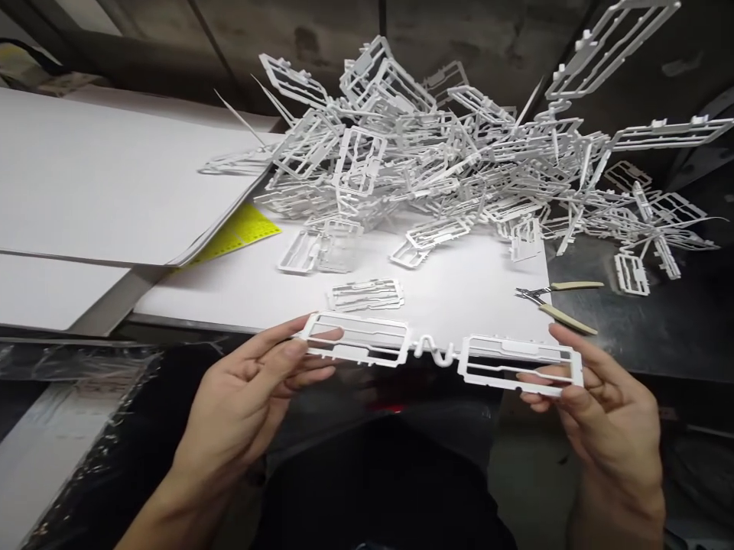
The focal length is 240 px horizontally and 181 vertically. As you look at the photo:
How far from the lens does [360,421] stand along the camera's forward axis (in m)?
0.431

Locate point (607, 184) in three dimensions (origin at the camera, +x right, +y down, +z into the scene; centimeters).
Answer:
(49.9, -25.5, 41.0)

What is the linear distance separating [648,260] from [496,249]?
0.880 feet

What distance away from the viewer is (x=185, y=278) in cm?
35.3

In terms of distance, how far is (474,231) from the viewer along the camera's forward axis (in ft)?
1.175

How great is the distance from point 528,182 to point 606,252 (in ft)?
0.708

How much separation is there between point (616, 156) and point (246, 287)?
723 millimetres

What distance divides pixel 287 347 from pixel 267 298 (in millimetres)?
140

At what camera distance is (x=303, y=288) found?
12.81 inches

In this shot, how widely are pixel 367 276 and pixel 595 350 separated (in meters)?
0.255

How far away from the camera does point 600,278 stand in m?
0.309

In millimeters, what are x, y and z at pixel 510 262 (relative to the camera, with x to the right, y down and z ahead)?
(210, -25, 322)

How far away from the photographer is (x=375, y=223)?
364 millimetres

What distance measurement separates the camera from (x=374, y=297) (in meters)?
0.312

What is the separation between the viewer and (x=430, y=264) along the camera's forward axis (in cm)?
32.8

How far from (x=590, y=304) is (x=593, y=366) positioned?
0.660 ft

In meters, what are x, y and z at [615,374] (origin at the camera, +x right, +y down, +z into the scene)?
(0.185, 0.100, 0.146)

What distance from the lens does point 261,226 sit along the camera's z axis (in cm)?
38.7
